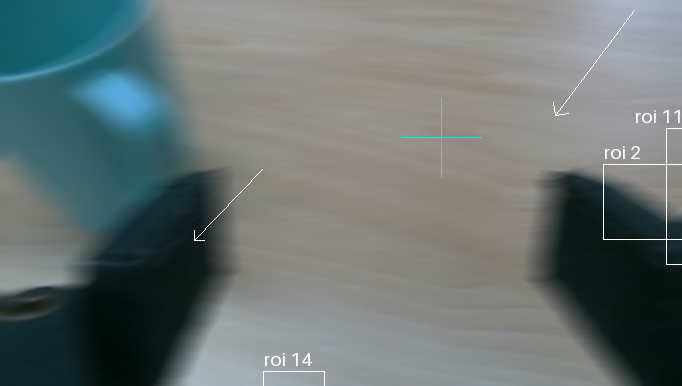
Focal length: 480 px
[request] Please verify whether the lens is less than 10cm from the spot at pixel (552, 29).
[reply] no
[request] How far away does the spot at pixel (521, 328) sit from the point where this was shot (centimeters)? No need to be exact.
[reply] Estimated at 20cm.
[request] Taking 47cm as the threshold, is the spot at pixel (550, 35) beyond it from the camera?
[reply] no
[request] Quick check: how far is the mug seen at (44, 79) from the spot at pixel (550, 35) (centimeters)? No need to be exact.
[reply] approx 31cm
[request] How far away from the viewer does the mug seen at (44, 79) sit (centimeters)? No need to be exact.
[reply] Close to 16cm.
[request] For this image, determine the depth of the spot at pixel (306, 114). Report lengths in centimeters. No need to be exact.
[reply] Maybe 29cm.
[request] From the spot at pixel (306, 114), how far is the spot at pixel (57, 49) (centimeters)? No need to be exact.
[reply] approx 13cm
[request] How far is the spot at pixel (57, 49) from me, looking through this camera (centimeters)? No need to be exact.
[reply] It's about 22cm away.
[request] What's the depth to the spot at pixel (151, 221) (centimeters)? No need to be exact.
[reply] 7cm.
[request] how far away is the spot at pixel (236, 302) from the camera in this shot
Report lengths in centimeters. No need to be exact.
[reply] Approximately 21cm.
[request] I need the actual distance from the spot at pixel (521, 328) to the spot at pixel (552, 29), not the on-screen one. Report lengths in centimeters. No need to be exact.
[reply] Straight line: 23cm.
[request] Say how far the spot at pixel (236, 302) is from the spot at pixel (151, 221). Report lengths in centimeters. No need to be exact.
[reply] Roughly 14cm.
